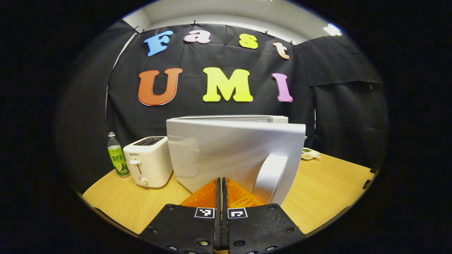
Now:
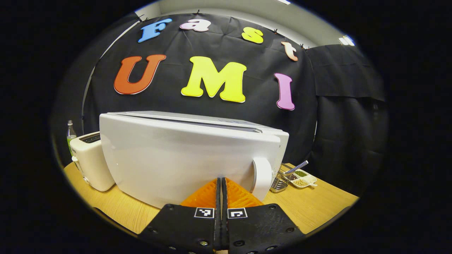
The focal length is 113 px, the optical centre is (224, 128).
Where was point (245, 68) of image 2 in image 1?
[248, 73]
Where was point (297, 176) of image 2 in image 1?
[304, 152]
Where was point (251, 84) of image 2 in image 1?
[256, 86]
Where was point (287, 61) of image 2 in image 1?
[281, 60]
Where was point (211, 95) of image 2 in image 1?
[226, 98]
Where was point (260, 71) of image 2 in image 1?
[260, 73]
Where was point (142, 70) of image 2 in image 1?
[164, 83]
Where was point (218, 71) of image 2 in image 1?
[228, 78]
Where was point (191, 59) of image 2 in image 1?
[204, 70]
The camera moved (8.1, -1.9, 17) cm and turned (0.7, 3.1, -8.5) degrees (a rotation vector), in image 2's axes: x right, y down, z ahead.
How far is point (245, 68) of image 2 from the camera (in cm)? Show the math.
Same point in image 1: (248, 73)
Lens distortion: too large to triangulate
Estimated depth: about 60.0 cm
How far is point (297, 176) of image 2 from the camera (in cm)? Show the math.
Same point in image 1: (304, 152)
Lens distortion: too large to triangulate
Estimated depth: about 40.1 cm
